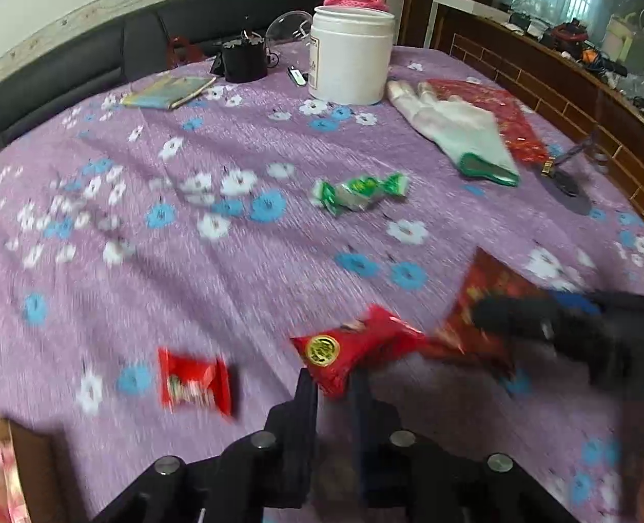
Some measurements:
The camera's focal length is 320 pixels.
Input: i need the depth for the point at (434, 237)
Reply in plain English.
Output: In camera coordinates, the point at (434, 237) has a depth of 20.3 cm.
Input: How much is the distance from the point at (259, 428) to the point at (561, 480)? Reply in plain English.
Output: The vector from the point at (259, 428) to the point at (561, 480) has a length of 17.1 cm.
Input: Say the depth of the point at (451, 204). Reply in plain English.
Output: The camera is separated from the point at (451, 204) by 21.8 cm.
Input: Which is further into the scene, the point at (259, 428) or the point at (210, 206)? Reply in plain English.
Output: Ranking the point at (259, 428) and the point at (210, 206) by depth, the farther comes out as the point at (210, 206).
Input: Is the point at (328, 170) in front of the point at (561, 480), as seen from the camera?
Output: No
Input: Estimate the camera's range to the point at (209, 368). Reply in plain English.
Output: The point at (209, 368) appears at a camera distance of 12.8 cm.
